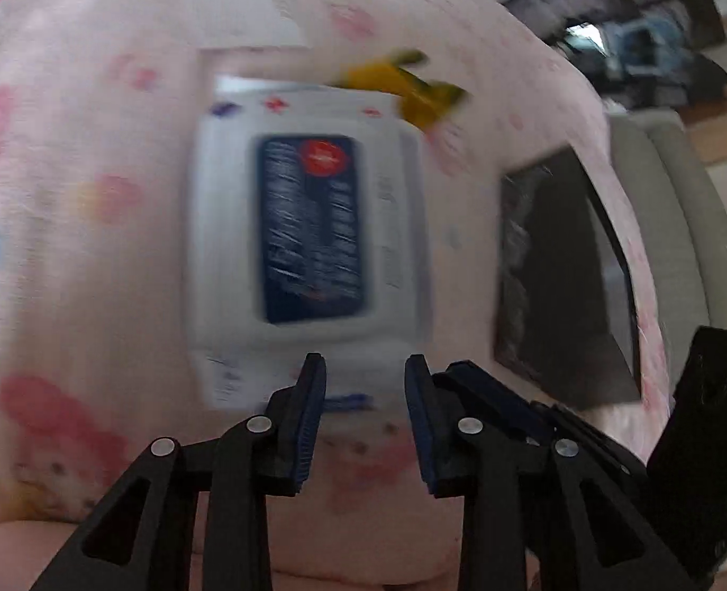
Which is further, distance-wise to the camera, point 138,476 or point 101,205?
point 101,205

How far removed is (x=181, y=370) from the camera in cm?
10.5

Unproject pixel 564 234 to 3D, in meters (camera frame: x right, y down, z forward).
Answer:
(0.181, -0.053, 0.248)

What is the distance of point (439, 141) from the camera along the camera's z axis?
0.25 meters

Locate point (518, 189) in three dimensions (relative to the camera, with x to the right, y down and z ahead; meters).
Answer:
(0.173, -0.116, 0.318)

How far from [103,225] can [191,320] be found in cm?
5.0

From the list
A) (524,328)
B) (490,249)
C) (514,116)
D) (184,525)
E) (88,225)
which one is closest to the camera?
(184,525)

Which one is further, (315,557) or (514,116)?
(514,116)

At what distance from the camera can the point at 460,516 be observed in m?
0.21

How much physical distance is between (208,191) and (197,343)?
5.7cm

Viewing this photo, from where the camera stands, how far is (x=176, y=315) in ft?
0.35

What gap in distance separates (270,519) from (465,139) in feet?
1.11

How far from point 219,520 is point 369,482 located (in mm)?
132

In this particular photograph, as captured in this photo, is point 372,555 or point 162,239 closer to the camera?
point 162,239

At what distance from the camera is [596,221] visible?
0.36m

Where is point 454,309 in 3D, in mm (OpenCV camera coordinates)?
(64, 10, 223)

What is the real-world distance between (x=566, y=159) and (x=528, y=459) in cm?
33.3

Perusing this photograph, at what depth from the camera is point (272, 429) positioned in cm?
7.6

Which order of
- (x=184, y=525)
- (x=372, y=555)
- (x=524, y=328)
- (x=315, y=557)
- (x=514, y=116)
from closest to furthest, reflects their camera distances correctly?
(x=184, y=525), (x=315, y=557), (x=372, y=555), (x=524, y=328), (x=514, y=116)

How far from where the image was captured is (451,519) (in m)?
0.20

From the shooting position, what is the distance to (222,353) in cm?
11.0

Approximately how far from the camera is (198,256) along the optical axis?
107mm

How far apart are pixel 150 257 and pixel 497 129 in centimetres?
41.4
